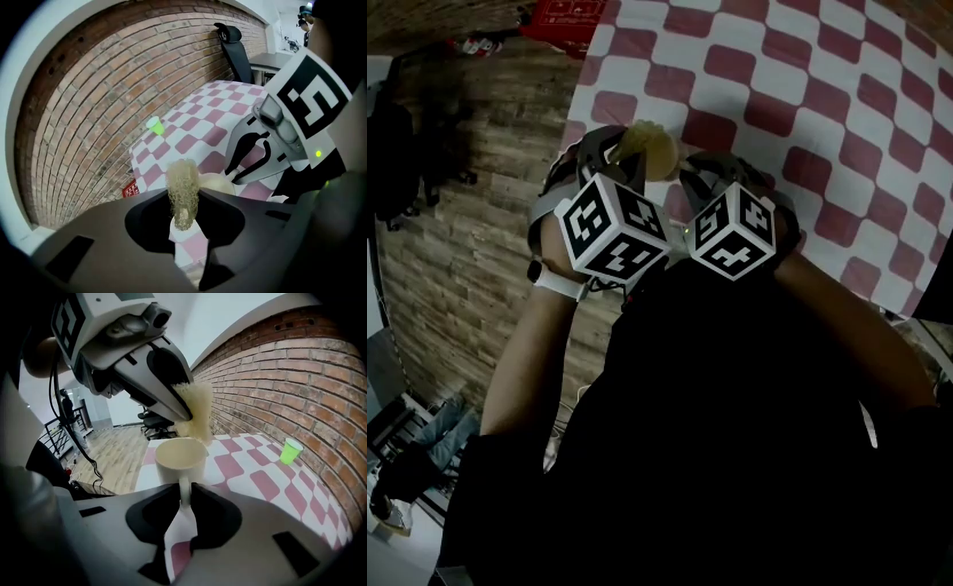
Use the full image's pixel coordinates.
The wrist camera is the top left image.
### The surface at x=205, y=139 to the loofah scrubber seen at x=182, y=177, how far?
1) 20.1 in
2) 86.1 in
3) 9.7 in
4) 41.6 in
3

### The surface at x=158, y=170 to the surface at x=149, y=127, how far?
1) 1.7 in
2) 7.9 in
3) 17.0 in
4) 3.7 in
2

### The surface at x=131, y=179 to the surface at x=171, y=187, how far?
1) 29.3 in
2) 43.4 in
1

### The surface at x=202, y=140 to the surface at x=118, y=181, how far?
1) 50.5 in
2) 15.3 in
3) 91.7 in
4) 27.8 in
4

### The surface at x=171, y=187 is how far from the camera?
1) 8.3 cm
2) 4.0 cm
1

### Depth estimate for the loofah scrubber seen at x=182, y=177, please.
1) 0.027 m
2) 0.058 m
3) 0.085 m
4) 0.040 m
3

